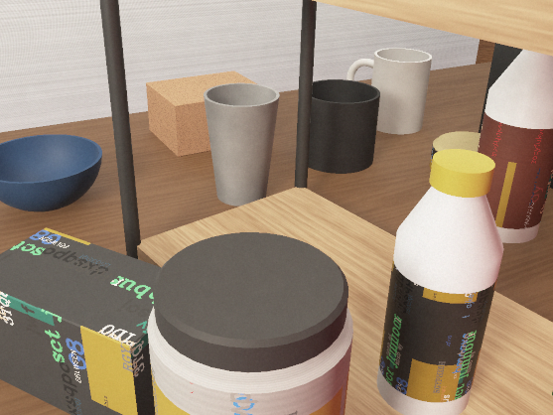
How far away does the bottle seen at [441, 291] sit from the point where this was shot, in cm? Reply in plain English.

The bottle seen at [441, 291] sits about 31.8 cm away.

What's the camera's distance to the jar seen at [250, 346], in cm? Reply in plain English.

I'd say 21.4 cm.

Let me check the distance from the jar seen at [250, 346] to the bottle seen at [441, 291]. I need it in cm. Reply in plain English.

My estimate is 13.9 cm.

what is distance of the bowl seen at [40, 166] to the camera
I need it in cm. Reply in plain English.

It's about 65.0 cm away.

